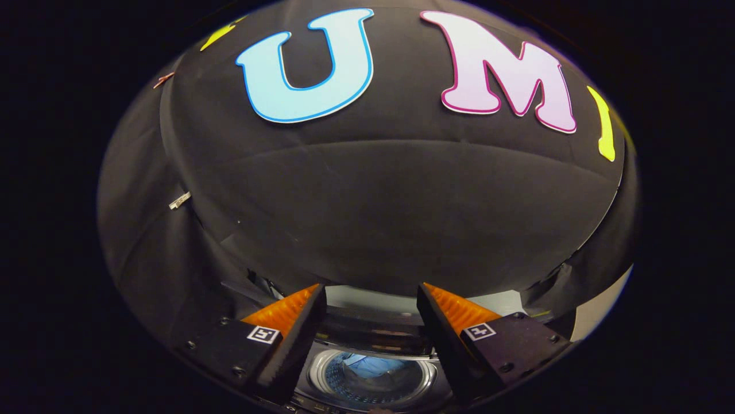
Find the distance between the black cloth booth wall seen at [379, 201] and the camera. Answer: Around 422 millimeters
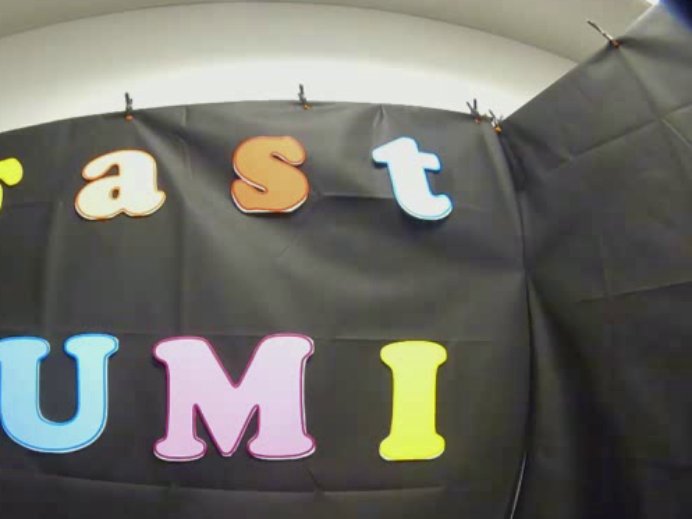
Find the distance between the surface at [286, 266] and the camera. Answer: Around 1097 millimeters
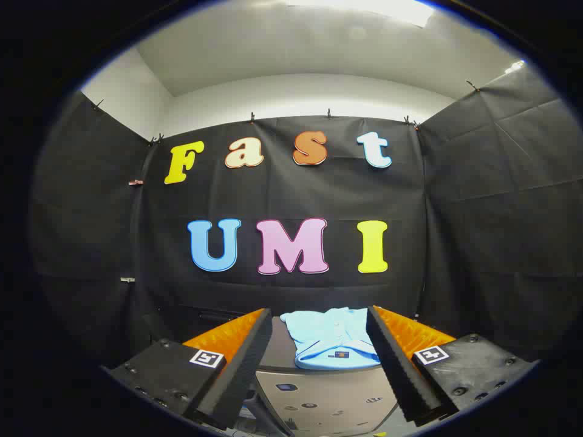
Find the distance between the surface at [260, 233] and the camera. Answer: Around 1008 millimeters
